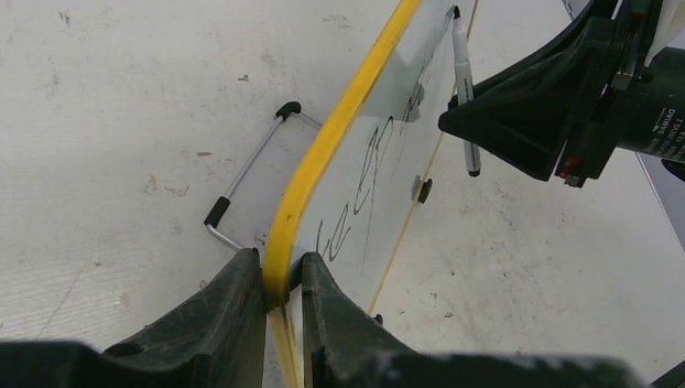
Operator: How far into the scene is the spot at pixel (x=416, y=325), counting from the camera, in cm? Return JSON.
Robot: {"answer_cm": 44.7}
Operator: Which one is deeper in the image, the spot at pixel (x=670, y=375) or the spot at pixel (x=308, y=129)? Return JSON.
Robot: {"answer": "spot at pixel (x=670, y=375)"}
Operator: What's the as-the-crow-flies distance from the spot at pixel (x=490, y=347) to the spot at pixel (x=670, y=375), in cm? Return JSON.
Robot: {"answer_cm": 31.8}
